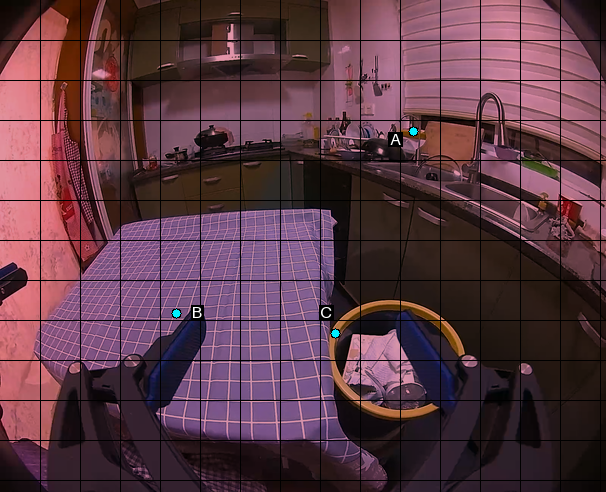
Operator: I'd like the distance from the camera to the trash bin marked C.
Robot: 357 millimeters
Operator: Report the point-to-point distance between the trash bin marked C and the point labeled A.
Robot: 1353 millimeters
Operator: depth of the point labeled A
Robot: 1190 millimeters
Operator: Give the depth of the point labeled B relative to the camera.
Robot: 332 millimeters
